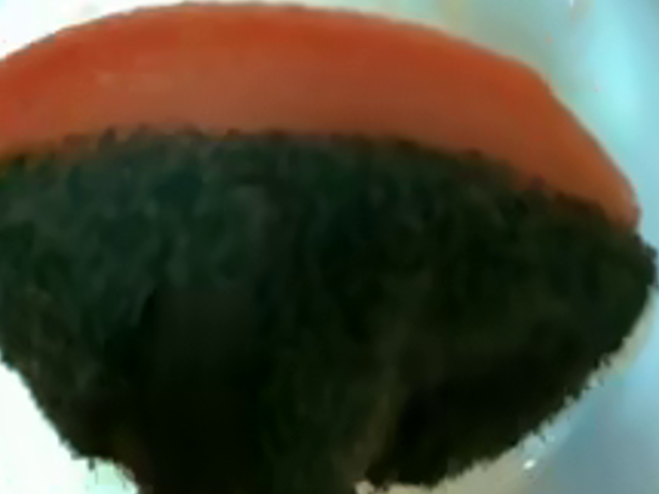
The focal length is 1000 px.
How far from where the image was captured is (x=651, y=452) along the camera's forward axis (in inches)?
9.08

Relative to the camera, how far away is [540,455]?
23.1cm

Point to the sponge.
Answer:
[283, 259]

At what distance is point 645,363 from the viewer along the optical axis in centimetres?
22.9

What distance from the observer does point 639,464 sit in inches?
9.10

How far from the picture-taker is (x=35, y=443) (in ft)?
0.630

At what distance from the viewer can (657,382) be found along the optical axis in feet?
0.751

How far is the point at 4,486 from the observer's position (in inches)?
7.59

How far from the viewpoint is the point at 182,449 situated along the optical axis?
0.074 metres
